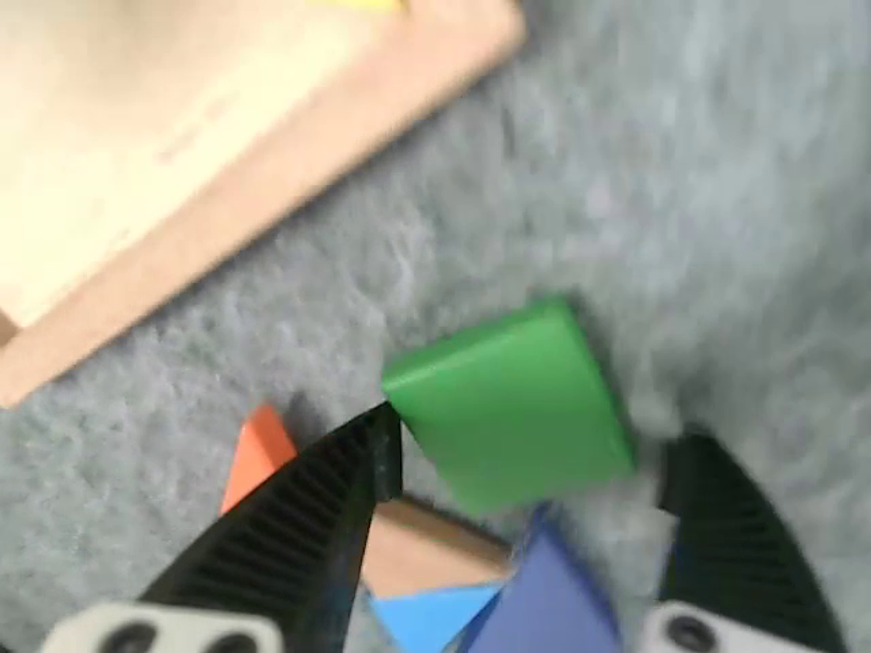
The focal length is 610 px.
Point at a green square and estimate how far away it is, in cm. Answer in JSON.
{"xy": [506, 402], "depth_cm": 10.9}
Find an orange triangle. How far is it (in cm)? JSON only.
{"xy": [264, 448], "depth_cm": 11.8}
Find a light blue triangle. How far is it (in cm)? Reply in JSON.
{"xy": [425, 619], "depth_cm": 14.5}
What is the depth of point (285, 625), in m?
0.077
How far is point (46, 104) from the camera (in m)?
0.096
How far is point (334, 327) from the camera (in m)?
0.115
